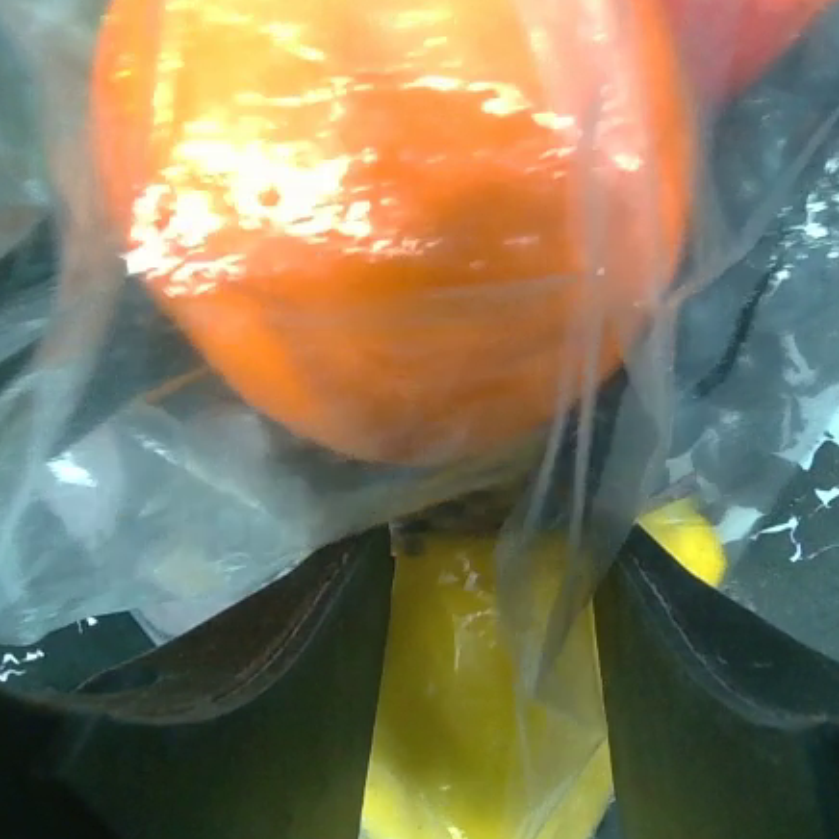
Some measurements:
Relative to my fingers, the orange at (378, 214) is on my left.
Along the gripper's pointing direction, the orange at (378, 214) lies ahead of the fingertips by one centimetre.
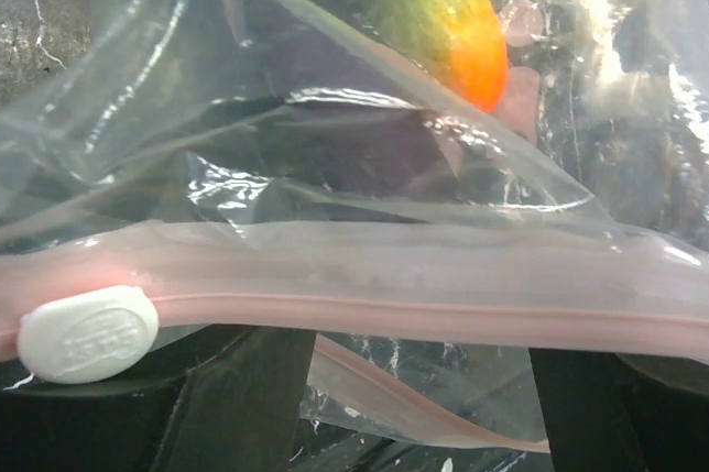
Relative to my fingers, the white slider at (87, 332) is on my left.
